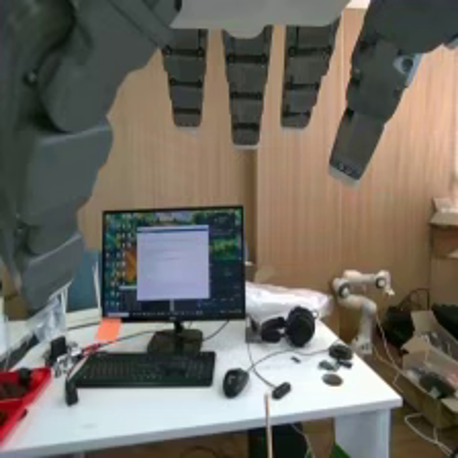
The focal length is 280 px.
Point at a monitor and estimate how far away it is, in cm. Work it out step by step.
Location: (182, 264)
Endpoints: (103, 264), (242, 264)
Apparent size = 242 - 103 = 139 px
Physical size: about 53.2 cm
Depth = focal length * physical size / apparent size = 280 * 53.2 / 139 = 107.2 cm
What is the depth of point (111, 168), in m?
2.668
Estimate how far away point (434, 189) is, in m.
3.050
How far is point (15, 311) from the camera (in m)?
2.356
